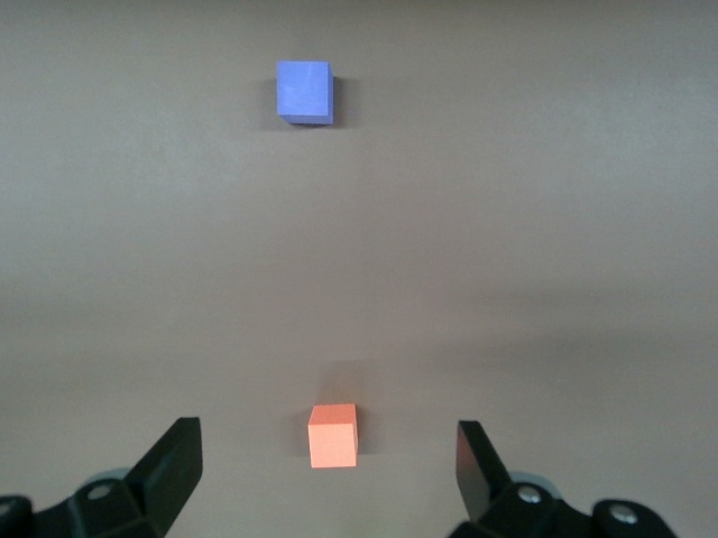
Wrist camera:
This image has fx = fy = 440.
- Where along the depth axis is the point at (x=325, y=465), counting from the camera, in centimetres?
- About 58.5 cm from the camera.
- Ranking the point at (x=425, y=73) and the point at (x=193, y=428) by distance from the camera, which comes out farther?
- The point at (x=425, y=73) is further away.
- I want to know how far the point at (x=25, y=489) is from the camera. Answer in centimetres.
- I'd estimate 65.9 cm.
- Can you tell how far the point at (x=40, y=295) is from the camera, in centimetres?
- It's about 60.5 cm away.
